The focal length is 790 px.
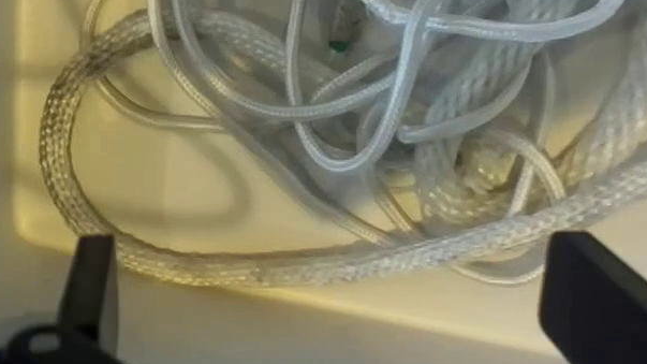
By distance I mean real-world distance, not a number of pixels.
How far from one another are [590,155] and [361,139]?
0.313 ft

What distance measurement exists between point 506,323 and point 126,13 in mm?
233

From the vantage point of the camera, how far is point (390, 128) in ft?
1.043

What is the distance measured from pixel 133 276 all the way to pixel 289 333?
0.289 feet

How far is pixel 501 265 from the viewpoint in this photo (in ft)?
1.246

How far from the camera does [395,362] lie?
0.377 meters

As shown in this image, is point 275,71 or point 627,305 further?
point 275,71

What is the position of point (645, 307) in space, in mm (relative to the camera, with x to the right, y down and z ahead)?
(49, 20, 133)

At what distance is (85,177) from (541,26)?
0.736ft

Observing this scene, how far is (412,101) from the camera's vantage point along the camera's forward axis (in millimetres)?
354

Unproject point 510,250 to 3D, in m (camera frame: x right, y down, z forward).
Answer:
(0.082, 0.031, 0.374)

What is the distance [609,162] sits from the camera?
0.355 meters

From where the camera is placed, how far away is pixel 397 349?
0.385m

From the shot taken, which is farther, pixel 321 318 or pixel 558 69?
pixel 321 318

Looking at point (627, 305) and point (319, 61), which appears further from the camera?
point (319, 61)

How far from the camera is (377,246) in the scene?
0.380m

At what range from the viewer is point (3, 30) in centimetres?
35.1

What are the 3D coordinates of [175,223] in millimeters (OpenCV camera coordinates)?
(-75, 21, 393)

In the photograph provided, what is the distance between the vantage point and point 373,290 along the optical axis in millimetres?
395

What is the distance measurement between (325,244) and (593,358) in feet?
0.795

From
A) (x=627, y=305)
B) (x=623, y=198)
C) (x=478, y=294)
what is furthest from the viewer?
(x=478, y=294)

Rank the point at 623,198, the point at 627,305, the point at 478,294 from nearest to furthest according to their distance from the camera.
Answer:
1. the point at 627,305
2. the point at 623,198
3. the point at 478,294

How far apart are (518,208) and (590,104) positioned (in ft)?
0.171
